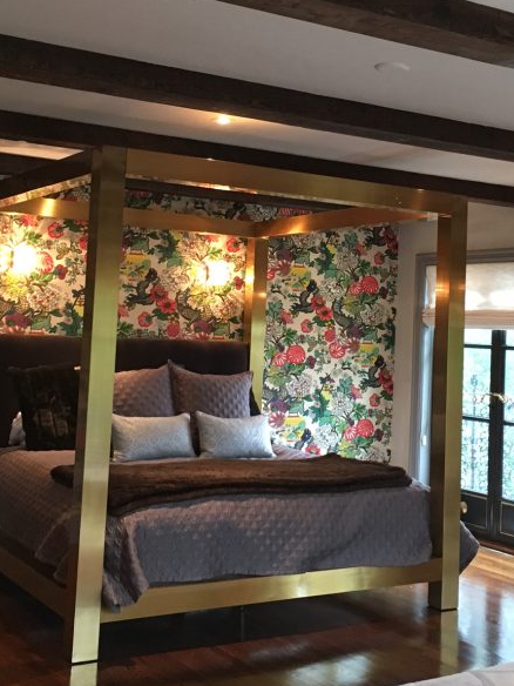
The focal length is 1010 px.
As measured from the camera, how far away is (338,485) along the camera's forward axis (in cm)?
481

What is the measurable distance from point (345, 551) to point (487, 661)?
0.80 meters

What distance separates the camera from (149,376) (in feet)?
20.3

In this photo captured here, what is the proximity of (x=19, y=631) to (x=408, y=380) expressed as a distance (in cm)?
394

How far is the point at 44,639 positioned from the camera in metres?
4.42

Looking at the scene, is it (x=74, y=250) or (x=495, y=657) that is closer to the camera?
(x=495, y=657)

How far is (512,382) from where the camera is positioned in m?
6.95

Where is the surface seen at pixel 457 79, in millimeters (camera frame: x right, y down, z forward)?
(796, -1047, 3919)

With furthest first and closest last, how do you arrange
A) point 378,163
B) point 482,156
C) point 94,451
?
point 378,163 → point 482,156 → point 94,451

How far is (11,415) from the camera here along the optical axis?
607 centimetres

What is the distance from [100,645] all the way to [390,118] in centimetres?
262

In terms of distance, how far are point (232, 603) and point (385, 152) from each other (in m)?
2.63

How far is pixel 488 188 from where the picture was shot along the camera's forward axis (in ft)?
21.1

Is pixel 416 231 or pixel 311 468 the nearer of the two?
pixel 311 468

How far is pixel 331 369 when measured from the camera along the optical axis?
24.6ft

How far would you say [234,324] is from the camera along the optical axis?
702 cm

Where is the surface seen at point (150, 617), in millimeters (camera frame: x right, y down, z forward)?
(-469, 1213, 4640)

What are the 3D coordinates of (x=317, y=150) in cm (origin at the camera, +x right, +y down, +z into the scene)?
(34, -109, 564)

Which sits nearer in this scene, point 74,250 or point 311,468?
point 311,468

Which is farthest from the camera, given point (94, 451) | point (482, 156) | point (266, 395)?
point (266, 395)

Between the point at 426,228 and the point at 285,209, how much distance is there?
1116 mm

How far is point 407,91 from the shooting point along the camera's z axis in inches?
163

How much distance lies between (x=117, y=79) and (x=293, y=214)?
11.7 ft
